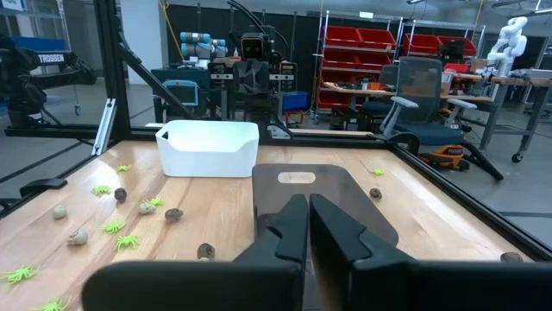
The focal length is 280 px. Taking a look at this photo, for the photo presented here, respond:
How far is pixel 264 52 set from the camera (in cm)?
54.3

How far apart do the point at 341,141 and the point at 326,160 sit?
0.367ft

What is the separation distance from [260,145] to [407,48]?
3.428 metres

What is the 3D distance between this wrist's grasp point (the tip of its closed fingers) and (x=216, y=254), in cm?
22.4

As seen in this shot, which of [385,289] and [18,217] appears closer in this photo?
[385,289]

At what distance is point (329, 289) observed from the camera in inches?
3.02

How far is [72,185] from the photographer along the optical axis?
1.314 ft

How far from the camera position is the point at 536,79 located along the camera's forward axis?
2.750m

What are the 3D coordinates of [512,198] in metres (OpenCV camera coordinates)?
(1.878, 0.333, 2.211)

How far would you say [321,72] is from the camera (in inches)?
129.35

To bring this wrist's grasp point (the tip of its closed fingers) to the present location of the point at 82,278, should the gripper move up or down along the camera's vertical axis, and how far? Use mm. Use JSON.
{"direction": "down", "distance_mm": 96}

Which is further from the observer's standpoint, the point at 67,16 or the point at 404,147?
the point at 67,16

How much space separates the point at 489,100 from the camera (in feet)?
9.335

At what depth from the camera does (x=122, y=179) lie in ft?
1.406

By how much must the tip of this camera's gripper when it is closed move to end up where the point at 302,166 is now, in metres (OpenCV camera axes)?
(0.027, -0.003, 0.322)

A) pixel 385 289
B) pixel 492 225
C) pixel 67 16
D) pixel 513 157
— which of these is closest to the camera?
pixel 385 289

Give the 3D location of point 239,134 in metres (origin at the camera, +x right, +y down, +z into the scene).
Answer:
(-0.072, -0.042, 0.530)

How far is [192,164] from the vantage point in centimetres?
44.5

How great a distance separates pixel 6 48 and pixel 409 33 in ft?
12.505

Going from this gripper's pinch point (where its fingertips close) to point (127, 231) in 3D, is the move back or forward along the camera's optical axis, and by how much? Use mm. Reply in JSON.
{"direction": "forward", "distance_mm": 214}

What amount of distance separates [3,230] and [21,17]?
13.312ft

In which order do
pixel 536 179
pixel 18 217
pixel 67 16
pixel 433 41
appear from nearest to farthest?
pixel 18 217 < pixel 536 179 < pixel 433 41 < pixel 67 16

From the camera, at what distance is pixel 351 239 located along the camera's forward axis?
6.8cm

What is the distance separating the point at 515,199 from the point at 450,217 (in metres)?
2.447

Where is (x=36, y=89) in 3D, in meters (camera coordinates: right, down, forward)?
(-0.599, -0.166, 0.689)

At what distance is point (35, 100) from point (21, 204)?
1.557 feet

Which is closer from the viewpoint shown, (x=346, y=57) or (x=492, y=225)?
(x=492, y=225)
